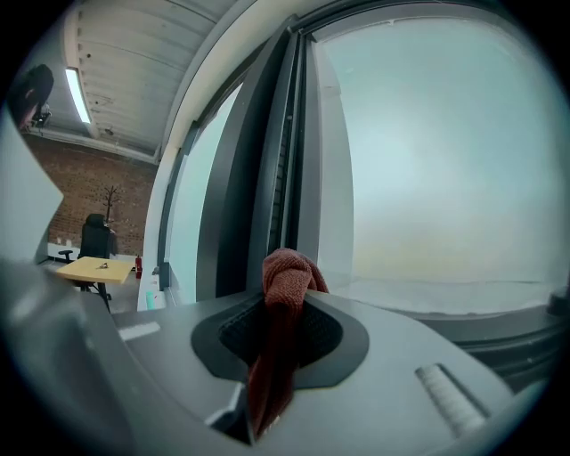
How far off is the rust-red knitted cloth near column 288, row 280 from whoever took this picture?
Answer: Its depth is about 87mm.
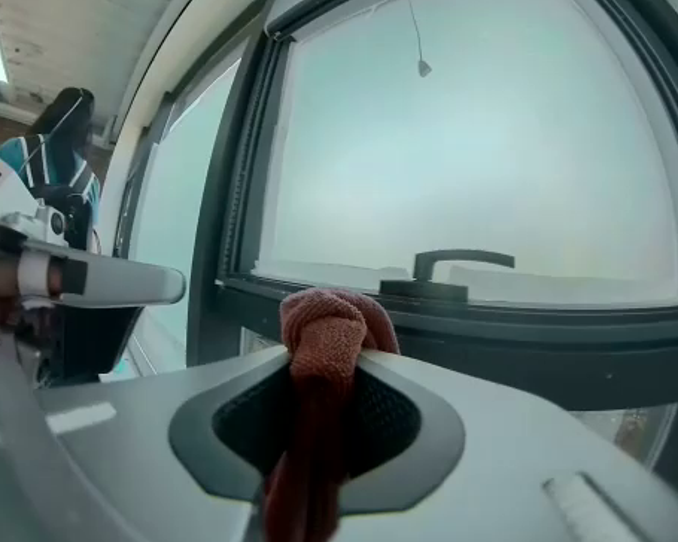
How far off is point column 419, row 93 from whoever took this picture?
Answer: Its depth is about 347mm.
